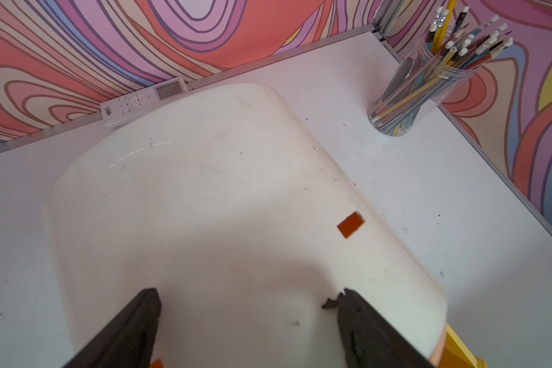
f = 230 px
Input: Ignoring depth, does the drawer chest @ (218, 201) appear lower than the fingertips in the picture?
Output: No
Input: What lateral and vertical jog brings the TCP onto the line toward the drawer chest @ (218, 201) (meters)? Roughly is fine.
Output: 0.02m left, 0.02m up
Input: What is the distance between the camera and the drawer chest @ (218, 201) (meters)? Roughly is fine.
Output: About 0.12m
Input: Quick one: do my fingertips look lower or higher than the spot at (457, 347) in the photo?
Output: Higher
